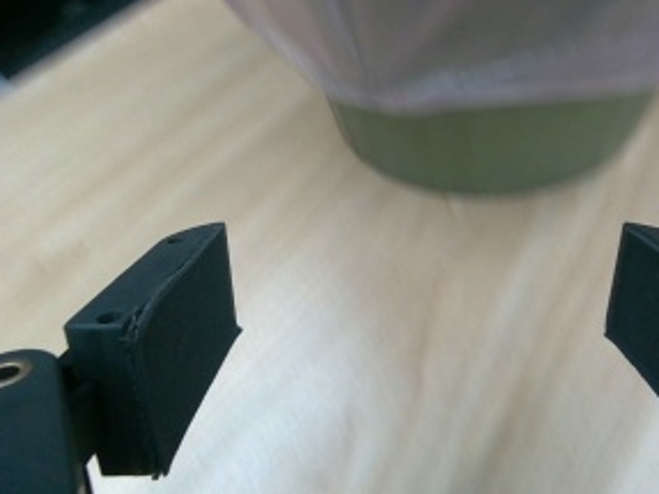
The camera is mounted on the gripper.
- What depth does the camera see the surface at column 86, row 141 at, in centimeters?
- The camera is 31.6 centimeters from the surface at column 86, row 141.
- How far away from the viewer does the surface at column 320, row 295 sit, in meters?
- About 0.212 meters from the camera.
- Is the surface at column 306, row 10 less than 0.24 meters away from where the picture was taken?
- Yes
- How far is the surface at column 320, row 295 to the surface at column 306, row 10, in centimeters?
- My estimate is 10.9 centimeters.
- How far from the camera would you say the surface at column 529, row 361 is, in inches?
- The camera is 6.9 inches from the surface at column 529, row 361.
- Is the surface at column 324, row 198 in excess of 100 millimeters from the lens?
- Yes
